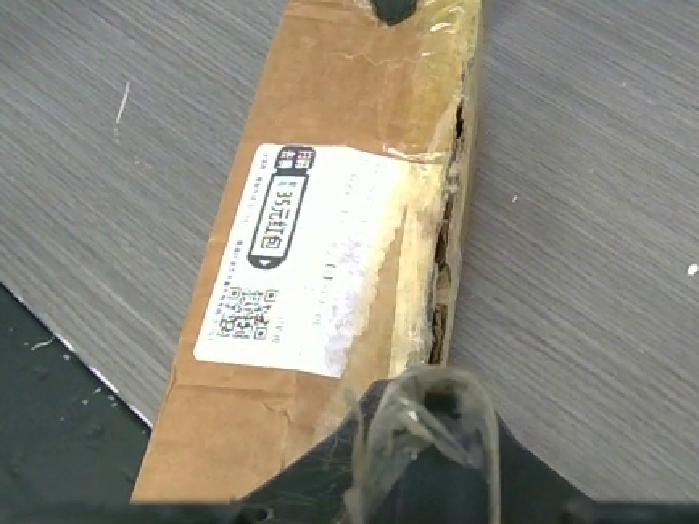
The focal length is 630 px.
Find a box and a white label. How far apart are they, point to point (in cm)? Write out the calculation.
Box: pixel (327, 287), depth ≈ 18.5 cm
White label: pixel (284, 308), depth ≈ 18.4 cm
Gap across the image ≈ 1.4 cm
Depth gap = 18.5 − 18.4 = 0.1 cm
Total distance = √(gap across the image² + depth gap²) = √(1.4² + 0.1²) = 1.4 cm
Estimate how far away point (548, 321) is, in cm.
25.7
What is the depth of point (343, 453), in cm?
10.1
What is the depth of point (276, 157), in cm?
20.2
